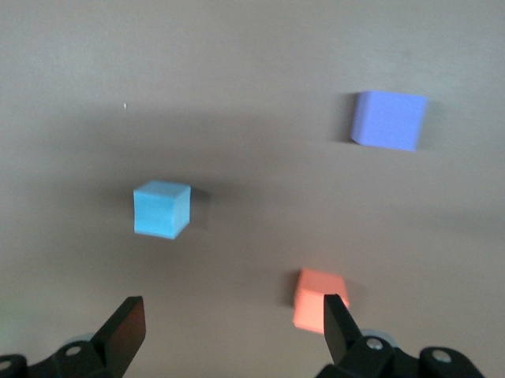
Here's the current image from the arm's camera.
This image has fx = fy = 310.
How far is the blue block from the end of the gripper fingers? 10.4 in
